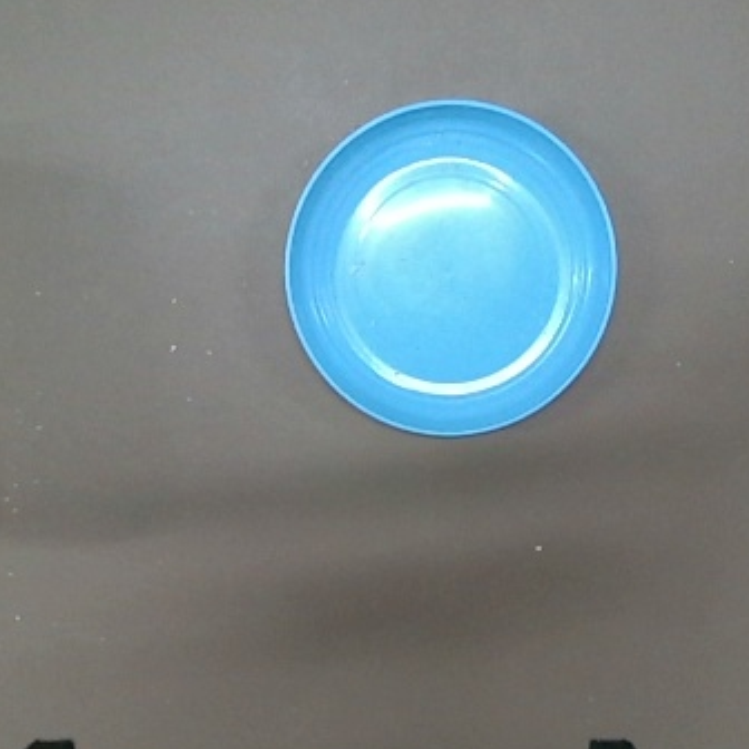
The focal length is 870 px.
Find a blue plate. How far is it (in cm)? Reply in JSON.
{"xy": [451, 259], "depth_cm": 53.1}
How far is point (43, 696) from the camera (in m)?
0.59
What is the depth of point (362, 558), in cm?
57.4
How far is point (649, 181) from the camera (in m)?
0.53
